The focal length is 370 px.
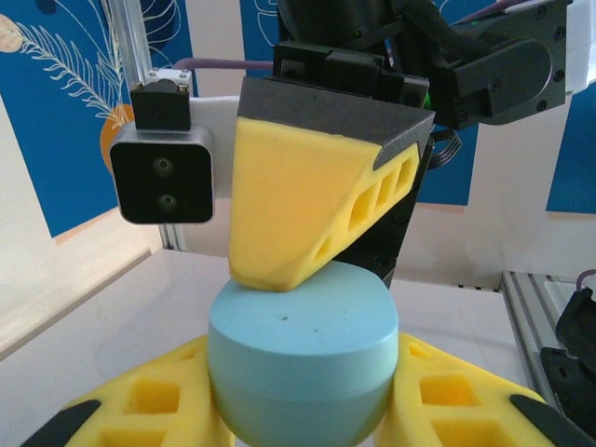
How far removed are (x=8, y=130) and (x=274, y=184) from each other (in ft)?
2.08

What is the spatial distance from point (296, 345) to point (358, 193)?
0.116ft

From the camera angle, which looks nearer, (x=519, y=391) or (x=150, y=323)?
(x=519, y=391)

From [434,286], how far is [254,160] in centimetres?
63.4

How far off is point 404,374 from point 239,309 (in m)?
0.04

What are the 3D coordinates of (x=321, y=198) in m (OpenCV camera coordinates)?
(0.005, -0.005, 0.078)

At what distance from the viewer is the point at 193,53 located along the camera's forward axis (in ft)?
2.34

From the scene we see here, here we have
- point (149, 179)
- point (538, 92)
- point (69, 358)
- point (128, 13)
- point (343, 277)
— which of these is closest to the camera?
point (343, 277)

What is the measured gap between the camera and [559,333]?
0.38 metres

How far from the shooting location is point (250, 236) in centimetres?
8.0

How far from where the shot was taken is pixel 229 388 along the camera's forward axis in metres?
0.07

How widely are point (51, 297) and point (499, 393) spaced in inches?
28.61

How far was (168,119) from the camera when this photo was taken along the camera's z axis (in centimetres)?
15.4

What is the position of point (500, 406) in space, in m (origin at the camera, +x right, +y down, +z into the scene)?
(0.034, 0.031, 0.061)

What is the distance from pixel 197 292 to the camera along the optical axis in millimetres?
668

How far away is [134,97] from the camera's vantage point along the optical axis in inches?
5.88

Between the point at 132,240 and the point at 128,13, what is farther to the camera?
the point at 132,240

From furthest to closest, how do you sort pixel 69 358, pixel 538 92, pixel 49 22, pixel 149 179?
pixel 49 22, pixel 69 358, pixel 538 92, pixel 149 179

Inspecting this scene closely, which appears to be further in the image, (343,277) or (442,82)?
(442,82)

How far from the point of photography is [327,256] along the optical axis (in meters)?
0.09

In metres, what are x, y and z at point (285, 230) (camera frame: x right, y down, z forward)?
(-0.003, 0.002, 0.079)

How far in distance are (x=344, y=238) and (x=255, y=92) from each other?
46 mm

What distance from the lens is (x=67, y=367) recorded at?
1.675 feet
